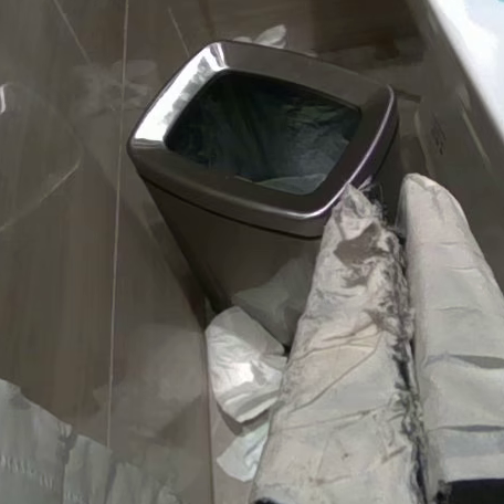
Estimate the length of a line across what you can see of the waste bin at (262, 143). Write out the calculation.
Actual size ≈ 24.0 cm
Endpoints: (192, 269), (311, 57)
Size in the image = √((311 - 192)² + (269 - 57)²) = 243 px
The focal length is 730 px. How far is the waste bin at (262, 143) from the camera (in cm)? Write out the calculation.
Distance = focal length × actual size / size in the image = 730 × 24.0 / 243 = 72.1 cm
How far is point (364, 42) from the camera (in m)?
1.123
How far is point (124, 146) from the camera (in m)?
0.678
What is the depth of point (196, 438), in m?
0.684
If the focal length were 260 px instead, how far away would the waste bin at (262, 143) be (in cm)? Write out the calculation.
Distance = focal length × actual size / size in the image = 260 × 24.0 / 243 = 25.7 cm
